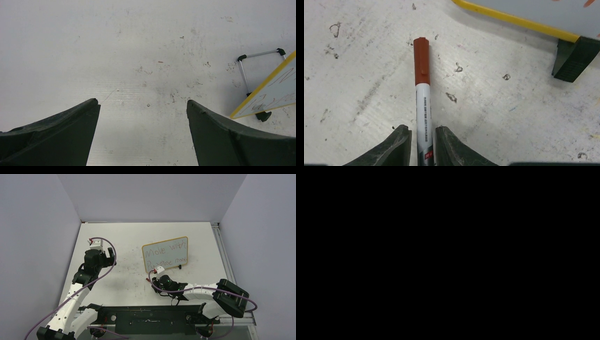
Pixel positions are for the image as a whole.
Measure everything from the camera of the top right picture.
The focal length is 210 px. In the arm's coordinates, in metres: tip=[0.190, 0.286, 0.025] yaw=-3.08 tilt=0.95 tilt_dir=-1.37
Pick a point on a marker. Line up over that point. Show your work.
Marker: at (422, 99)
Where the gripper would land: (422, 129)
Offset right in the picture ≈ 0.001 m
Offset up in the picture ≈ 0.021 m
Picture right, in the arm's axes = (cos(yaw), sin(yaw)) = (cos(-3.08), sin(-3.08)) = (-0.998, -0.062)
Picture up, in the arm's axes = (-sin(yaw), cos(yaw)) = (0.062, -0.998)
Move = offset right × picture right + offset up × picture up = 0.001 × (-0.998, -0.062) + 0.021 × (0.062, -0.998) = (0.000, -0.021) m
Goal = tip + move = (0.190, 0.286) + (0.000, -0.021) = (0.190, 0.265) m
Length of the move = √(0.000² + (-0.021)²) = 0.021 m
Lined up already (within 0.02 m)? 0.021 ≥ 0.02, so no
